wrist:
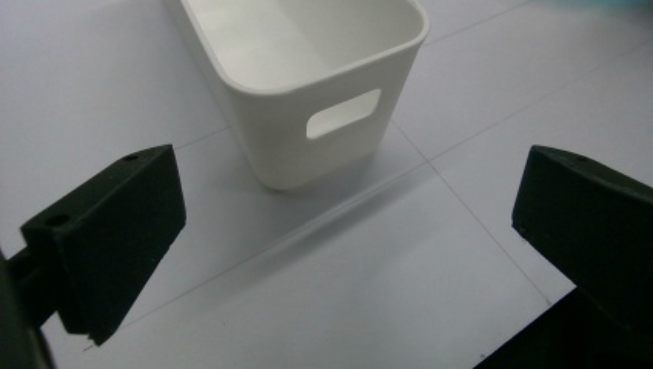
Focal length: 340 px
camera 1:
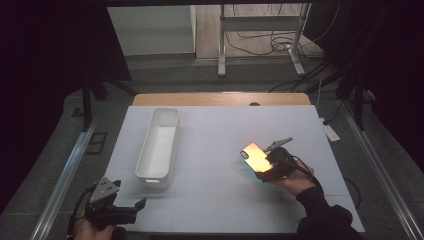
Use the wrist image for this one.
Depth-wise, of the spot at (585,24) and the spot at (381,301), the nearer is the spot at (381,301).
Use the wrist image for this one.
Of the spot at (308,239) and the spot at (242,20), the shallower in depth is the spot at (308,239).
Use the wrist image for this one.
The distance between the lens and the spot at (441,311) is 180 mm.
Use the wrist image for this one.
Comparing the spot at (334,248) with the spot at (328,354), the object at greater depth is the spot at (334,248).
